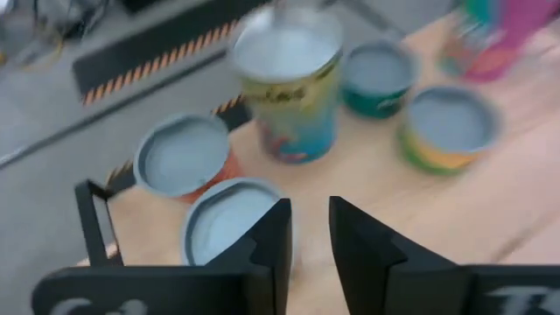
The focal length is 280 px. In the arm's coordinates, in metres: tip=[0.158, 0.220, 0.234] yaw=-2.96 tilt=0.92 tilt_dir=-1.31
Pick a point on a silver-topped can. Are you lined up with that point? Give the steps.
Silver-topped can: at (229, 221)
Where the gripper would land if lowered vertically: (312, 265)
Gap right in the image: about -0.047 m
Gap up in the image: about 0.016 m
Image right, in the arm's axes = (cos(yaw), sin(yaw)) = (cos(-2.96), sin(-2.96)) = (-0.984, -0.181)
Image up, in the arm's axes = (-sin(yaw), cos(yaw)) = (0.181, -0.984)
Move = gap right * image right + gap up * image up = -0.047 * (-0.984, -0.181) + 0.016 * (0.181, -0.984) = (0.049, -0.007) m
Target = tip + move = (0.158, 0.220) + (0.049, -0.007) = (0.207, 0.213) m
Distance to move = sqrt(0.049^2 + (-0.007)^2) = 0.049 m
Lined up (within 0.02 m)? 0.049 >= 0.02, so no
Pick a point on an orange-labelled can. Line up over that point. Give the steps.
Orange-labelled can: at (183, 157)
Where the gripper would land if lowered vertically: (312, 265)
Gap right in the image: about -0.083 m
Gap up in the image: about 0.060 m
Image right, in the arm's axes = (cos(yaw), sin(yaw)) = (cos(-2.96), sin(-2.96)) = (-0.984, -0.181)
Image up, in the arm's axes = (-sin(yaw), cos(yaw)) = (0.181, -0.984)
Move = gap right * image right + gap up * image up = -0.083 * (-0.984, -0.181) + 0.060 * (0.181, -0.984) = (0.093, -0.044) m
Target = tip + move = (0.158, 0.220) + (0.093, -0.044) = (0.251, 0.176) m
Distance to move = sqrt(0.093^2 + (-0.044)^2) = 0.103 m
Lined up before the move (within 0.02 m)? 0.103 >= 0.02, so no
